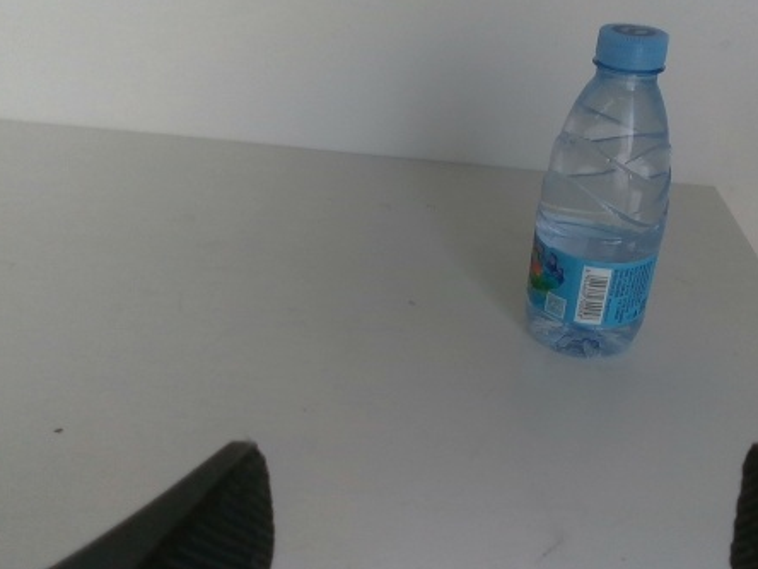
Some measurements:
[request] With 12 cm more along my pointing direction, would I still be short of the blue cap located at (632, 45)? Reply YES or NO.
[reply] YES
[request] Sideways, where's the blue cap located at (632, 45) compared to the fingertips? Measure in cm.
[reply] 6.6 cm to the right.
